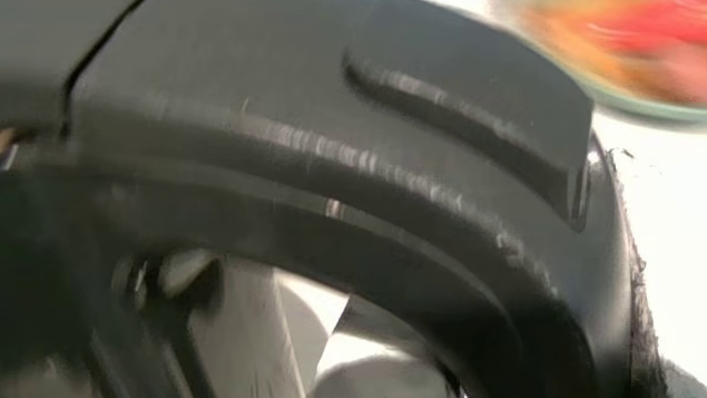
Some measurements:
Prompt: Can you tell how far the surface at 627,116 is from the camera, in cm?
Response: 46.0 cm.

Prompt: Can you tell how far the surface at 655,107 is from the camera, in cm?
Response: 45.0 cm.

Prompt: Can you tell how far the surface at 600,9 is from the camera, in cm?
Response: 49.2 cm.

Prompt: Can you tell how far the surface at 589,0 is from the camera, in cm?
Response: 49.9 cm.

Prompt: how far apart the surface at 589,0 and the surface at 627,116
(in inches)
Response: 3.8 in.

